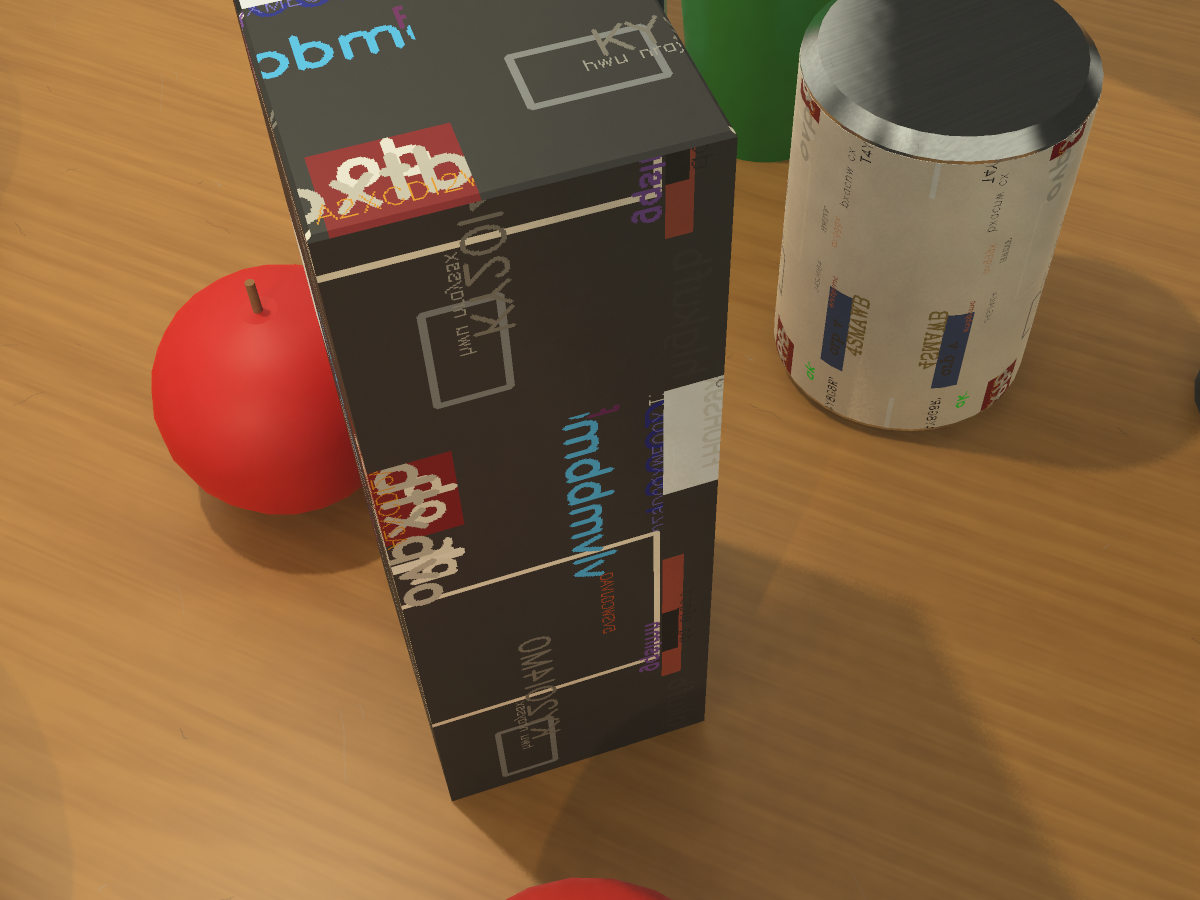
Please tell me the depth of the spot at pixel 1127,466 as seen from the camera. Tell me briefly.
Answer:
It's 16.7 inches away.
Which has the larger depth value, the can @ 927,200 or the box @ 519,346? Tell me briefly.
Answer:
The can sits farther back.
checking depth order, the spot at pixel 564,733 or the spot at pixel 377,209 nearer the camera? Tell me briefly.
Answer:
The spot at pixel 377,209 is closer to the camera.
